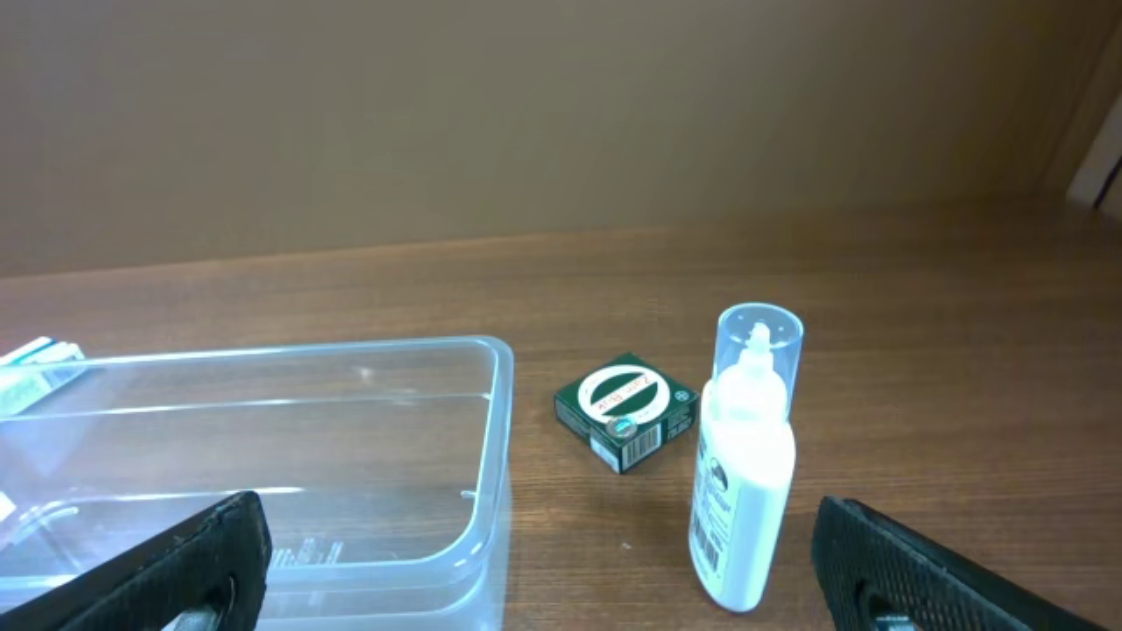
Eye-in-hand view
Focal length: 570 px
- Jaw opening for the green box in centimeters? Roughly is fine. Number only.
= 7
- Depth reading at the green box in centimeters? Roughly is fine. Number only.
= 34
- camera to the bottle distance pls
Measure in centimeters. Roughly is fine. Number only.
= 21
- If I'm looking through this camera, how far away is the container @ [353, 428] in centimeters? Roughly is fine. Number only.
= 38
